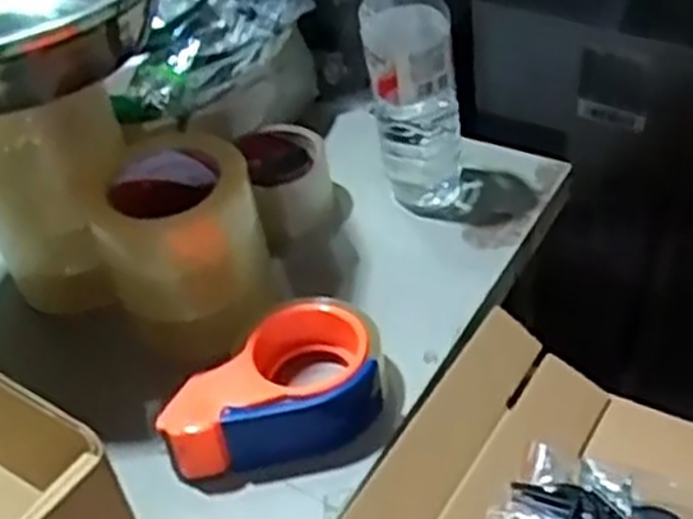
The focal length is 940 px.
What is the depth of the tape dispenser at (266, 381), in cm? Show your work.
Edge pixels: (163, 438), (379, 338)
Physical size ~ 15.8 cm
Size in the image = sqrt((379 - 163)**2 + (438 - 338)**2) = 238 px
Depth = focal length * physical size / size in the image = 940 * 15.8 / 238 = 62.4 cm
